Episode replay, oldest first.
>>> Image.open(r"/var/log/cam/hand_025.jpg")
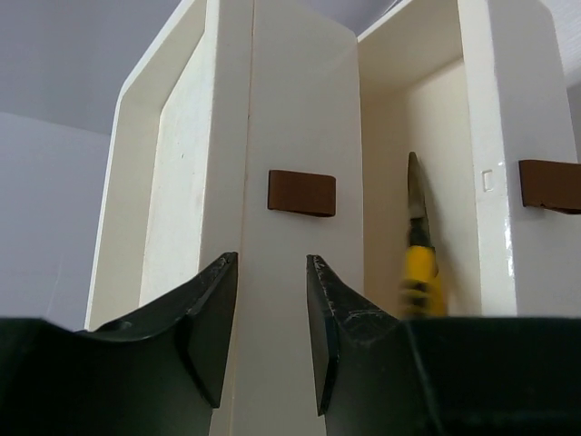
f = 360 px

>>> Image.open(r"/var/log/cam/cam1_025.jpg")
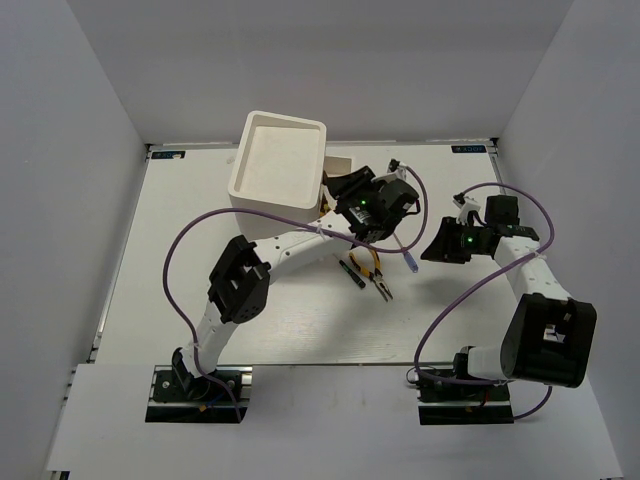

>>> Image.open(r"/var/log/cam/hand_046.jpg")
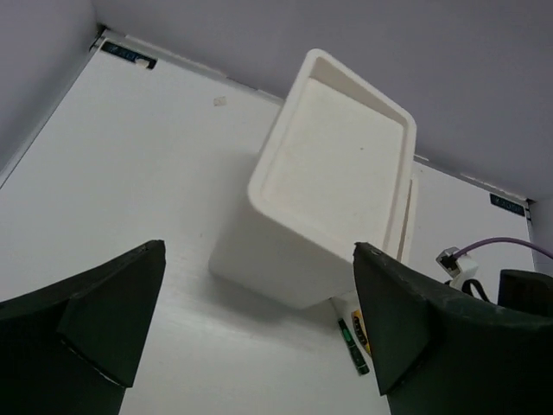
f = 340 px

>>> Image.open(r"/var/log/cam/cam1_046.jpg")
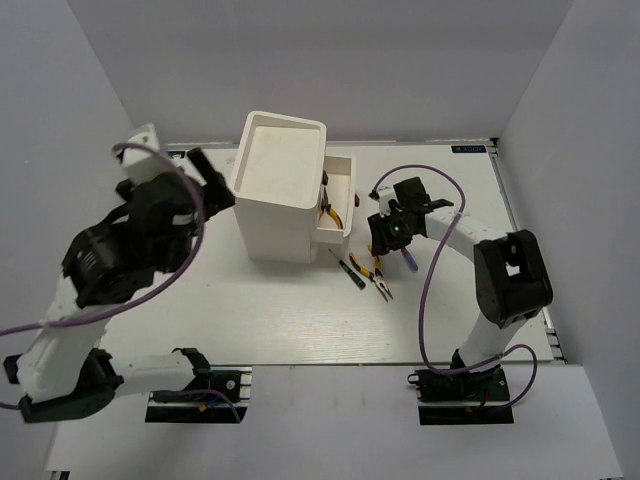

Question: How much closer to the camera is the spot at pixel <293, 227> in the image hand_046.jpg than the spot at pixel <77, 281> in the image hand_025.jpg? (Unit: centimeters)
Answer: 28.6

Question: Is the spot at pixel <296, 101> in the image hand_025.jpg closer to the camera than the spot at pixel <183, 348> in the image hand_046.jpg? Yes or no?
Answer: Yes.

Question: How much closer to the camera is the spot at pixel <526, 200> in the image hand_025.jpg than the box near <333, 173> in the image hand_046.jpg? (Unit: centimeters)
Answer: 28.5

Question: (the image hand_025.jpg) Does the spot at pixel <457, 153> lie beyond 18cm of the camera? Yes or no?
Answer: Yes.

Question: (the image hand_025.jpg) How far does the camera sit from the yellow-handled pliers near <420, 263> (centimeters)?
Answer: 22.2

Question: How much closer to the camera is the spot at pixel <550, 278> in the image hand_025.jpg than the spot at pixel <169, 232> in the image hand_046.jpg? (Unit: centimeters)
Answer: 43.2

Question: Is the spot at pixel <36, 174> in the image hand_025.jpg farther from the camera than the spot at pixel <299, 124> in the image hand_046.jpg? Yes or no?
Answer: Yes.

